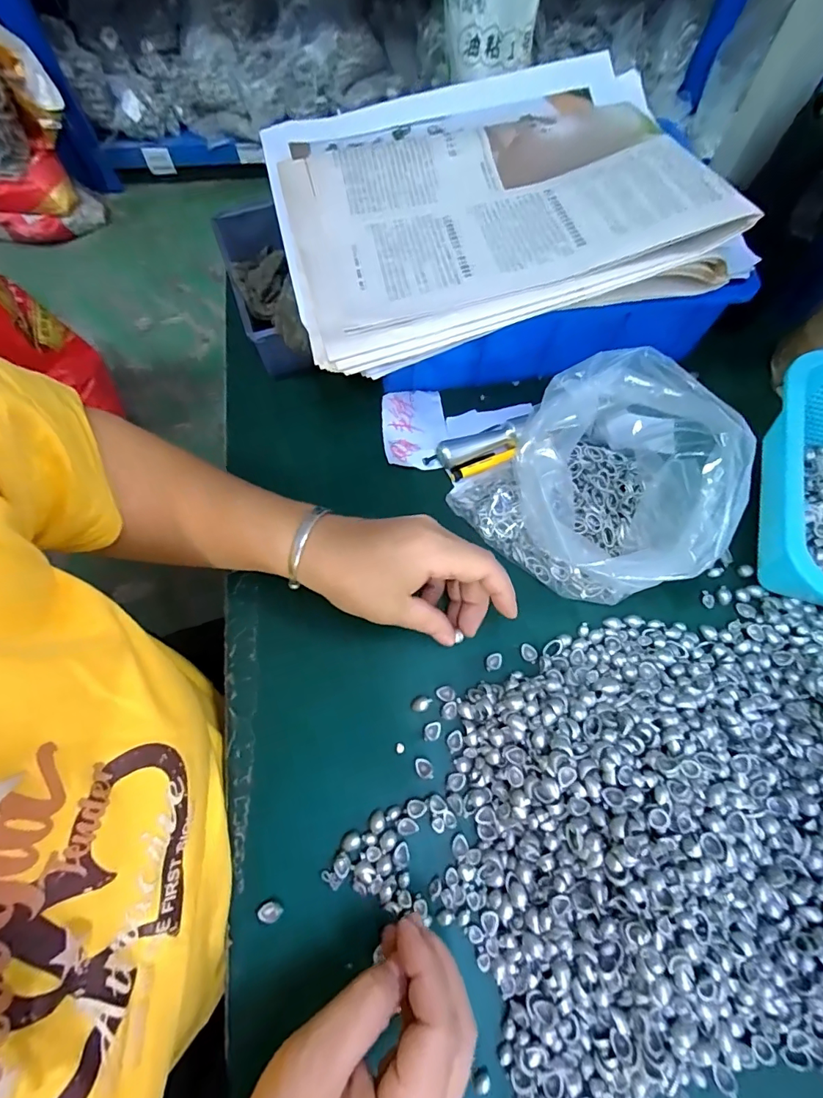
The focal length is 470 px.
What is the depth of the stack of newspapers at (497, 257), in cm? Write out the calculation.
Edges: (301, 321), (760, 211)
True span ≈ 34.2 cm
Span in pixels = √((760 − 301)² + (321 − 211)²) = 472 px
Distance = focal length × true span / span in pixels = 470 × 34.2 / 472 = 34.1 cm
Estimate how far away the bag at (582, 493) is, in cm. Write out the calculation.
Edges: (706, 388), (533, 576)
True span ≈ 17.6 cm
Span in pixels = √((706 − 533)² + (576 − 388)²) = 255 px
Distance = focal length × true span / span in pixels = 470 × 17.6 / 255 = 32.4 cm
